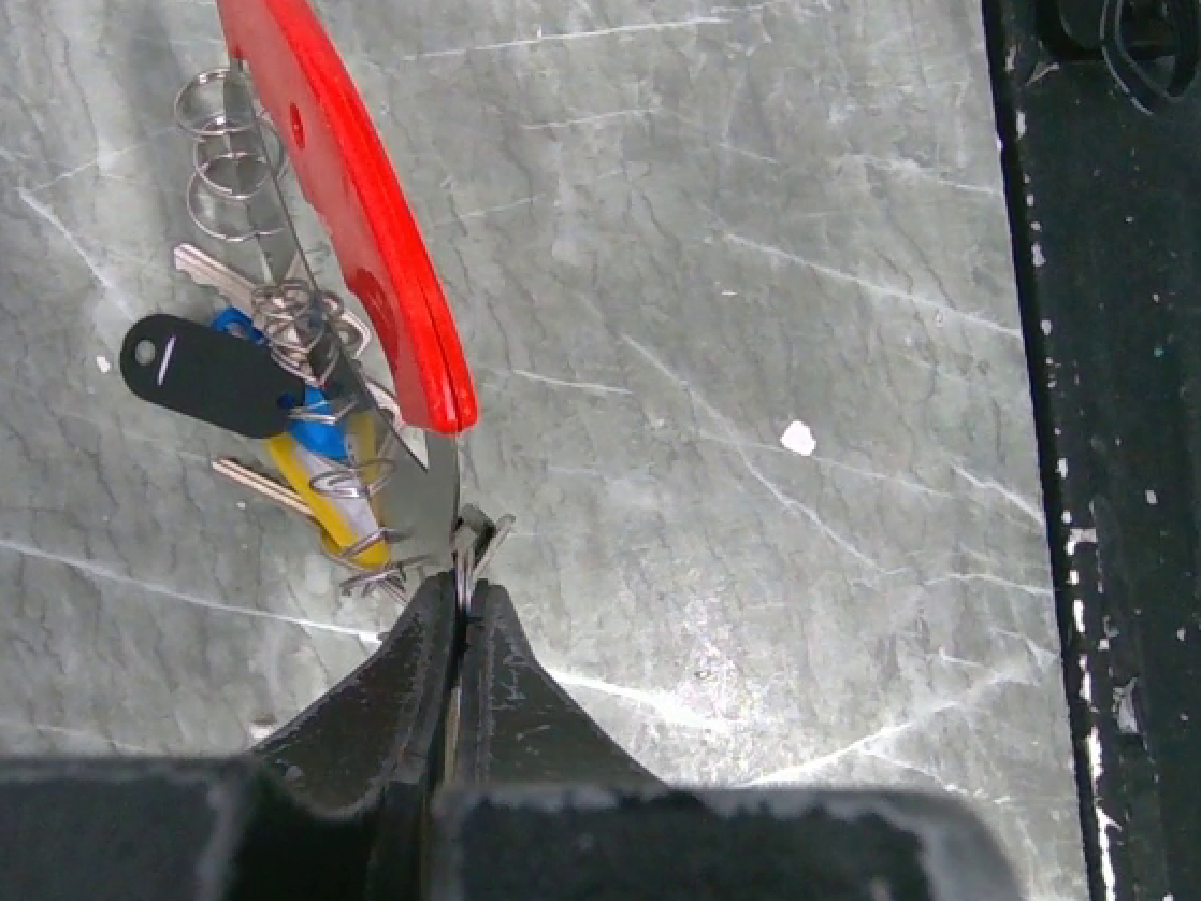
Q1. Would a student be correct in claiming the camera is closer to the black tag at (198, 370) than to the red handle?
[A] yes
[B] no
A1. B

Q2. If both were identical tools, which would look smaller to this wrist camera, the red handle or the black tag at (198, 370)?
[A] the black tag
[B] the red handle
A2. A

